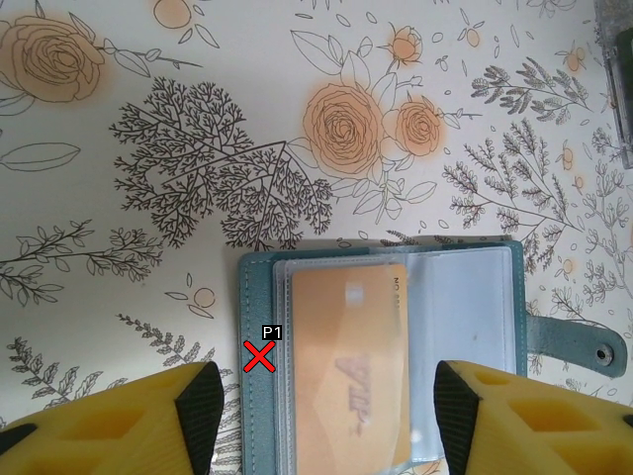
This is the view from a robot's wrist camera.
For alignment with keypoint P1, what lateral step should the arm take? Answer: 2.4 cm to the left
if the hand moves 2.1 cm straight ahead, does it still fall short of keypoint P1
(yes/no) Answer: yes
